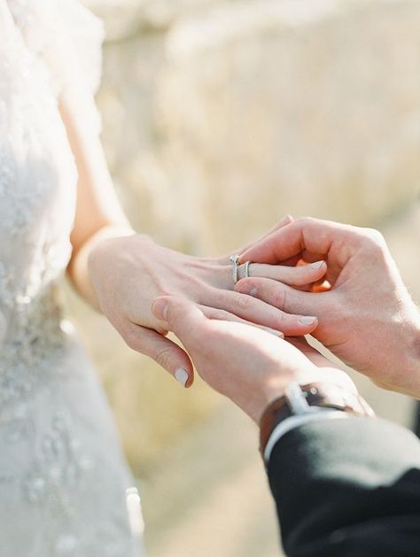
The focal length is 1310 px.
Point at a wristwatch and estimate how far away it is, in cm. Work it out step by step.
Location: (309, 406)
Opposite edges: (261, 417), (358, 394)
Apparent size = √((358 − 261)² + (417 − 394)²) = 100 px
Real size ≈ 6.6 cm
Depth = focal length × real size ÷ apparent size = 1310 × 6.6 ÷ 100 = 86.5 cm
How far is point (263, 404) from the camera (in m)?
0.900
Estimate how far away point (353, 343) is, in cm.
103.7
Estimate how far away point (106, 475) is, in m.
1.179
